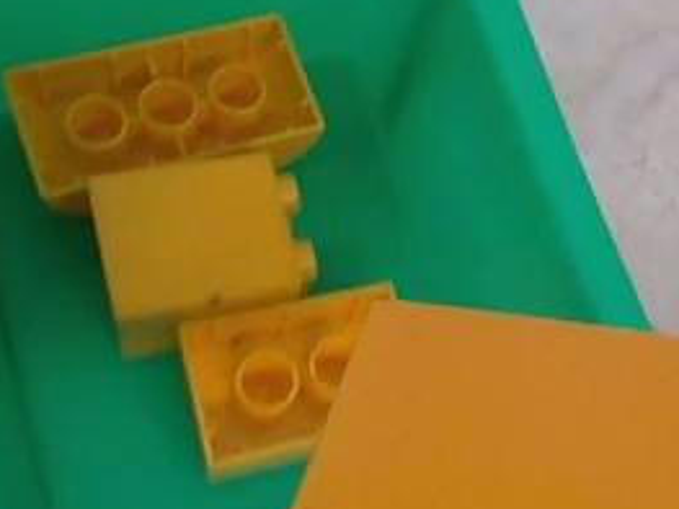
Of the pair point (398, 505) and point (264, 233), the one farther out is point (264, 233).
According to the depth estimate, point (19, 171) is 250 millimeters from the camera.
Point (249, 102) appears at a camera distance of 249 millimeters.
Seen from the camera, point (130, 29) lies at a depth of 239 millimeters.
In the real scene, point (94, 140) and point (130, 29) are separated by 26 millimeters, point to point.
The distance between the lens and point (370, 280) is 255 millimeters.
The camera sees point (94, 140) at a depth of 237 millimeters.
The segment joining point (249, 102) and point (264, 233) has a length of 43 millimeters.
